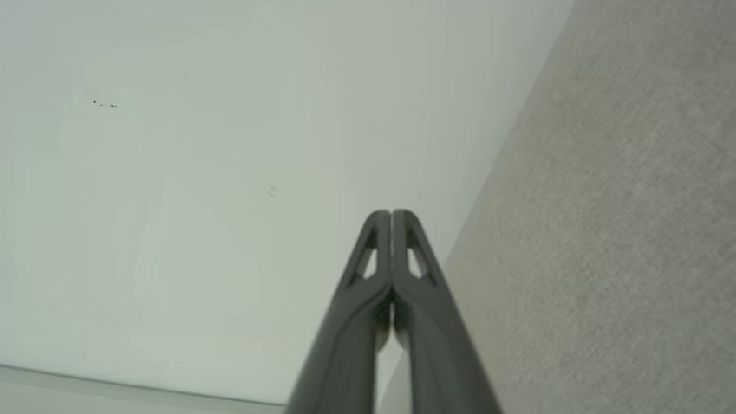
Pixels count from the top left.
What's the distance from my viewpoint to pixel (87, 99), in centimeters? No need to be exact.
53 cm, roughly.
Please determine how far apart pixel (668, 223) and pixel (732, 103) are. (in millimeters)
Around 56 mm.
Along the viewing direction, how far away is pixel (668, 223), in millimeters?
I'd say 182 mm.
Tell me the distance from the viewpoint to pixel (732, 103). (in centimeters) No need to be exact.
Around 16 cm.
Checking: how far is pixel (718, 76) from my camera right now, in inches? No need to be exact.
Somewhere near 7 in.
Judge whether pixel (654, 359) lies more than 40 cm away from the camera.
Nope.
